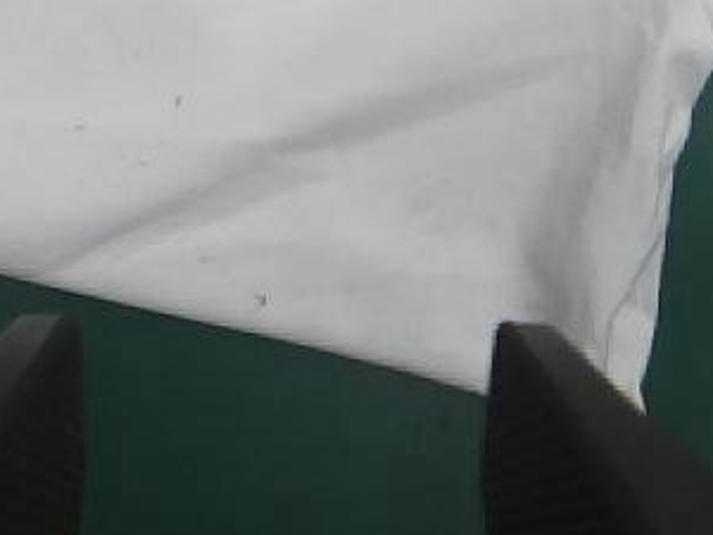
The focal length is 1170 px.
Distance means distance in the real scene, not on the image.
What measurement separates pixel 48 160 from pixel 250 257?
0.055 m

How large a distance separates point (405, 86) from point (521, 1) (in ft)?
0.102

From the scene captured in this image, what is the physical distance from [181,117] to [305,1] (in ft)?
0.131

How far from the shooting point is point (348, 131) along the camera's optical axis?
261 millimetres

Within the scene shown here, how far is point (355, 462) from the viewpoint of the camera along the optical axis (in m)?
0.273

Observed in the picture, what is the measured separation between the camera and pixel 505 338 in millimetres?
119

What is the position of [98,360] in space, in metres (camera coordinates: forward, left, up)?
(0.284, 0.062, -0.022)

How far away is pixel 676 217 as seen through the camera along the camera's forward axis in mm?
249

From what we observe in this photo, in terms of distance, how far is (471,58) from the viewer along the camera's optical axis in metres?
0.252

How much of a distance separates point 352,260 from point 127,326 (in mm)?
58

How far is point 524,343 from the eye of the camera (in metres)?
0.115

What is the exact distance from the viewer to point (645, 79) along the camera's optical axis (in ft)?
0.805

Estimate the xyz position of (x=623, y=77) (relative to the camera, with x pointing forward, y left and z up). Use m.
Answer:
(0.246, -0.056, 0.040)

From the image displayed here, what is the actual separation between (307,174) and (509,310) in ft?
0.173

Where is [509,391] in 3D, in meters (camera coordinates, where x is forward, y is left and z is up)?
(0.114, -0.014, -0.011)

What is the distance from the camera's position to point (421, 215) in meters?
0.260

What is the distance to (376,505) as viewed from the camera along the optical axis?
0.274 meters
